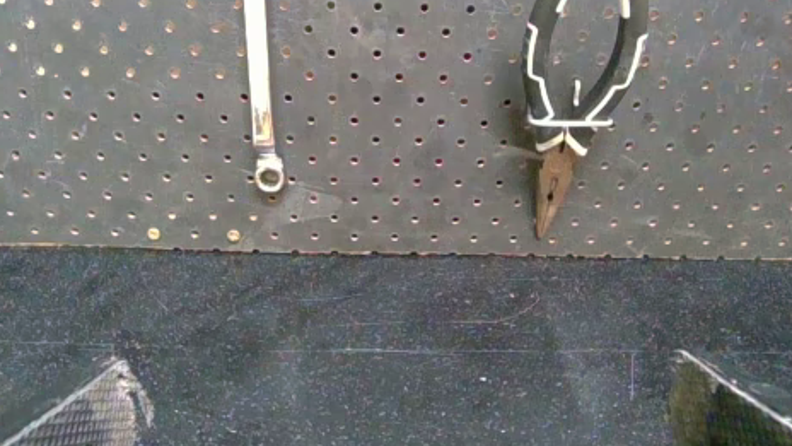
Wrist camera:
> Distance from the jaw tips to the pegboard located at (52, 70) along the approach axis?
9.3 in
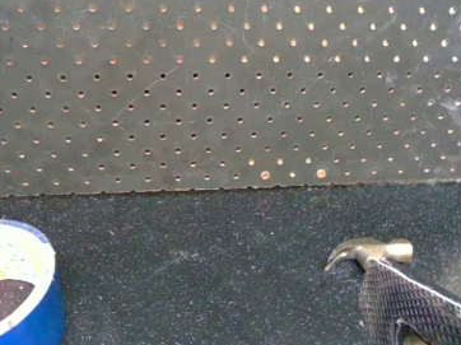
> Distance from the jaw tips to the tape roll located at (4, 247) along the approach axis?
5.0 in
